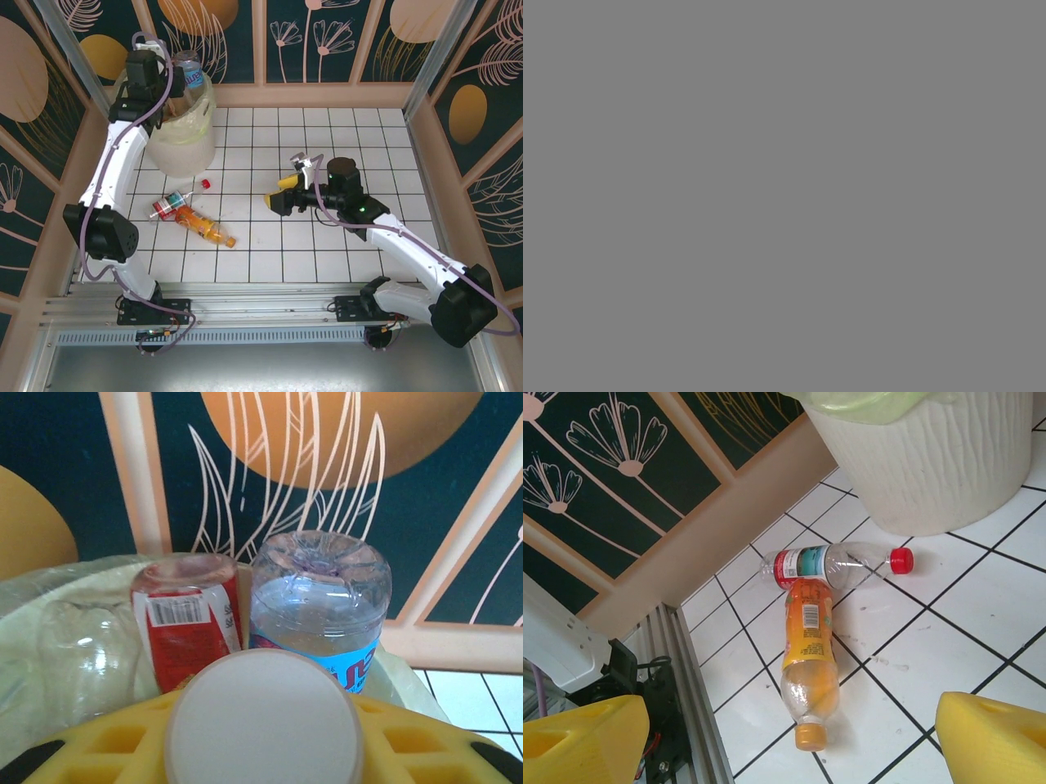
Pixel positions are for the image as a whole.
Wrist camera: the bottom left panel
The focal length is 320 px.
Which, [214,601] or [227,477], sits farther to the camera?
[227,477]

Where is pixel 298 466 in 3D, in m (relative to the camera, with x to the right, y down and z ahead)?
(0.036, -0.116, 0.302)

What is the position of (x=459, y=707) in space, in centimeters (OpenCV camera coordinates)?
(31.1, 18.5, 49.9)

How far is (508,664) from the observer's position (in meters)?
0.545

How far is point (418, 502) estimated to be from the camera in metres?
0.329

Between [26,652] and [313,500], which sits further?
[313,500]

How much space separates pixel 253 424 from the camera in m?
0.276

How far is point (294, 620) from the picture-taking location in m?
0.151

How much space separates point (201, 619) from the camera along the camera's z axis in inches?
7.19

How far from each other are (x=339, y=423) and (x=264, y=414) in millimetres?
65

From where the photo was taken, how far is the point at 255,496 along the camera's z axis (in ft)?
1.067

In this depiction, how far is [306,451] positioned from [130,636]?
0.712ft

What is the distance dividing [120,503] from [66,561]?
120mm

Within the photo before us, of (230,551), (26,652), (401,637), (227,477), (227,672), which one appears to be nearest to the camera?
(227,672)

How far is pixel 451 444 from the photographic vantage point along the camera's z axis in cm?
28.6

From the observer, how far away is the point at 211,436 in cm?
28.3

